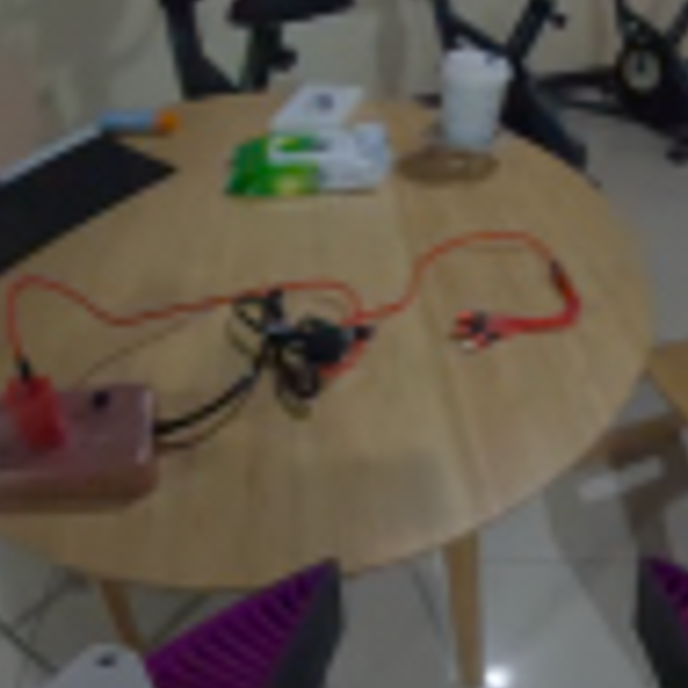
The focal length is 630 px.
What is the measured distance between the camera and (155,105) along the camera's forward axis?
2.261 meters

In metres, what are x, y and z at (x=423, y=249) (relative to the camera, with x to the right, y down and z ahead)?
(0.084, -0.101, 0.674)

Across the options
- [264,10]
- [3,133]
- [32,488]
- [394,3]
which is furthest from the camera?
[394,3]

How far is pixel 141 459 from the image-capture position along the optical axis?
42.1cm

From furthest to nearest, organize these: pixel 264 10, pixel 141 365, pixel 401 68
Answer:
pixel 401 68 → pixel 264 10 → pixel 141 365

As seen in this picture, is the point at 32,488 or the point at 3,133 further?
the point at 3,133

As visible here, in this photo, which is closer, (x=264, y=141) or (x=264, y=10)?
(x=264, y=141)

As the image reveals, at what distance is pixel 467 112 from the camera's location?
766 millimetres

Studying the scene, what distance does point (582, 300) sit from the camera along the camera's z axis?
23.83 inches

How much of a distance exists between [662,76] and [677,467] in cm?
235.5

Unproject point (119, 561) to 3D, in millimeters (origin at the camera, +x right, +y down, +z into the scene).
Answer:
(-159, 144, 393)

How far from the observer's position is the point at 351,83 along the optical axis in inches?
106.74

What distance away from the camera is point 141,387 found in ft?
1.548

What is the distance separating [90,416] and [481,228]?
0.476m

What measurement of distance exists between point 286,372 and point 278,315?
0.065 metres

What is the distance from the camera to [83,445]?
0.429m

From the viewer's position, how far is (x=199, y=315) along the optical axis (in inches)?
23.27

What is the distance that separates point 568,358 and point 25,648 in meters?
0.892

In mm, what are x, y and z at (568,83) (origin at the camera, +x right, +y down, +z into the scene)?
(1284, -1579, 3401)

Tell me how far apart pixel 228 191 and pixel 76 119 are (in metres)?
1.713

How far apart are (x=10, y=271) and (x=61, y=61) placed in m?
1.696

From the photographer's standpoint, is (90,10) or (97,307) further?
(90,10)

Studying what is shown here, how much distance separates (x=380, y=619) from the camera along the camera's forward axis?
1.155 m
